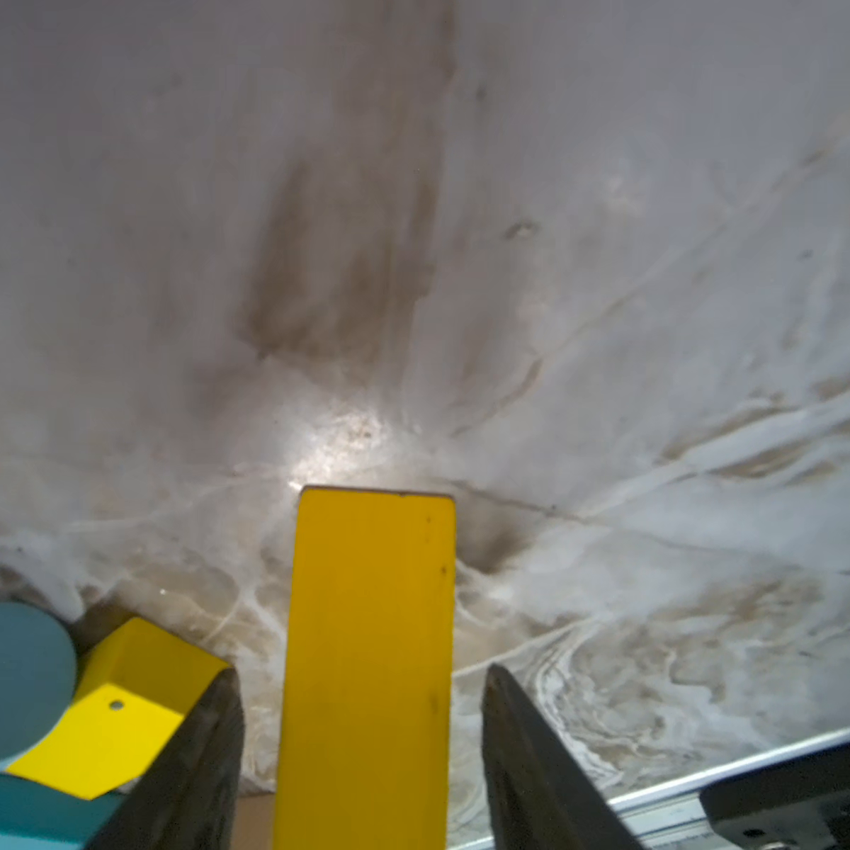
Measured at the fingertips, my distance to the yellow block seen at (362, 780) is 1.8 centimeters.
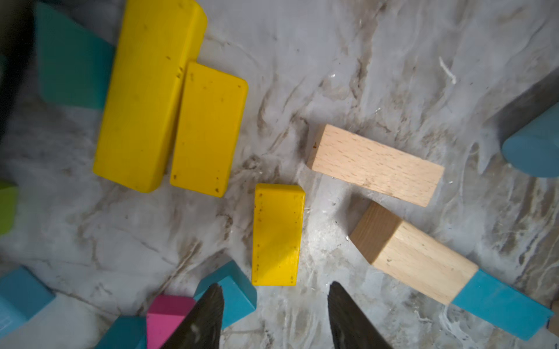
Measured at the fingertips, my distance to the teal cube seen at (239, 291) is 3.7 centimeters.
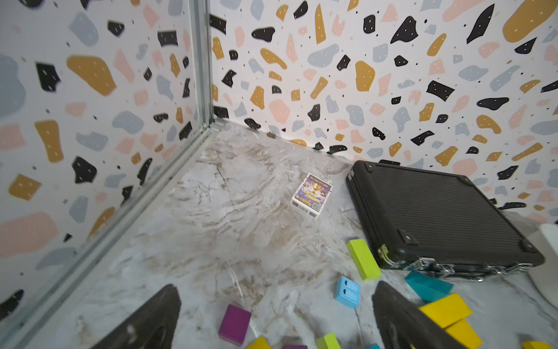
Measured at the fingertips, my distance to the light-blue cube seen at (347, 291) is 23.1 centimeters.
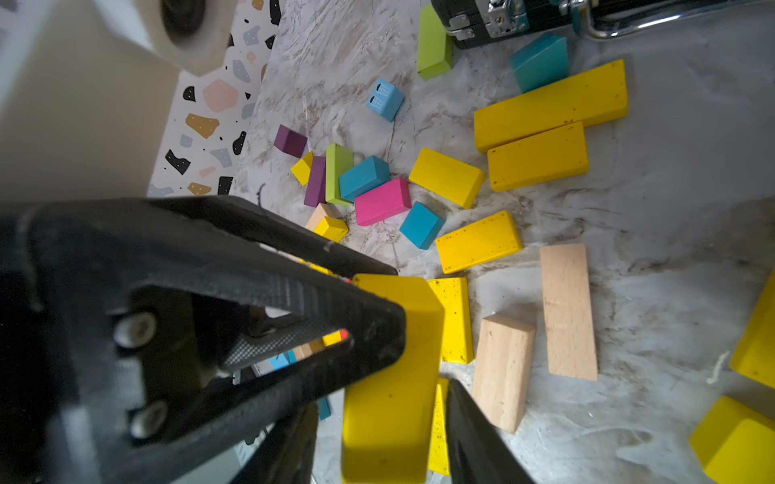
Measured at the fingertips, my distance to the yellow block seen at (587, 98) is 19.9 centimeters.
